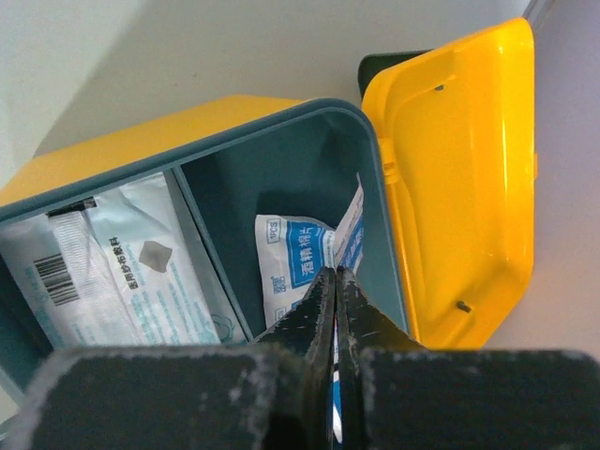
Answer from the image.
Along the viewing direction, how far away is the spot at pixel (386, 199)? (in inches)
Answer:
Maybe 7.1 in.
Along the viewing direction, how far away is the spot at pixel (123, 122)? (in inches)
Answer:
Maybe 9.6 in.
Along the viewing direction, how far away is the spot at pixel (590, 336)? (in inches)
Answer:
Maybe 10.6 in.
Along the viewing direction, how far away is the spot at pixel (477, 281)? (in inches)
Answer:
Maybe 12.6 in.
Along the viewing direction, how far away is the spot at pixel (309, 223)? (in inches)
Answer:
Maybe 7.5 in.
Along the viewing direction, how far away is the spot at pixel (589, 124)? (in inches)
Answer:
Maybe 12.6 in.
